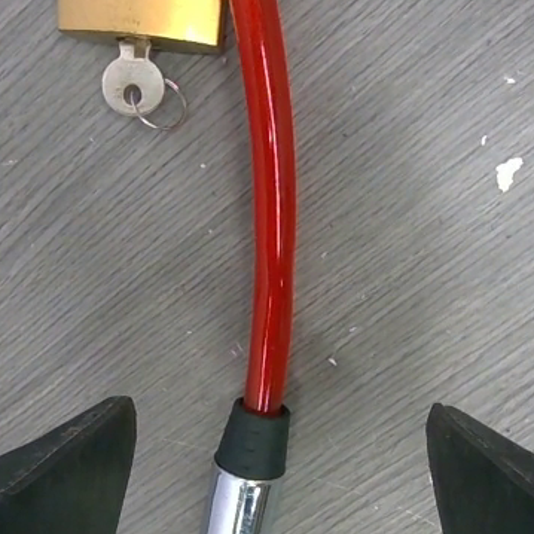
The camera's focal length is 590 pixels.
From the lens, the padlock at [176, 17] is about 6.5 inches away.
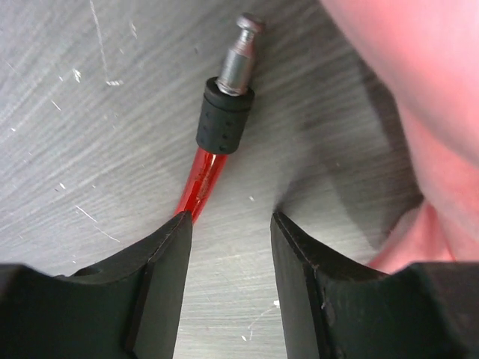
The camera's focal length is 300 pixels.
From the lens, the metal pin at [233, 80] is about 4.0 inches away.
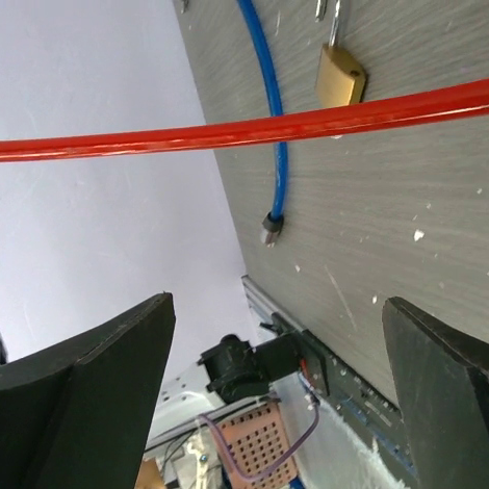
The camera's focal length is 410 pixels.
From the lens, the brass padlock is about 11.0 inches away.
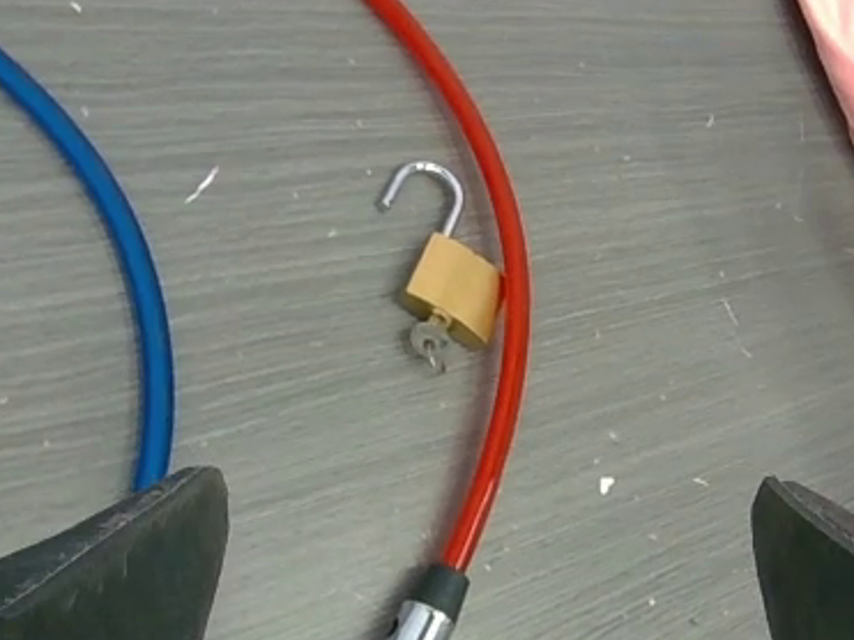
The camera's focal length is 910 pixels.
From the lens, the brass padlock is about 16.9 inches away.
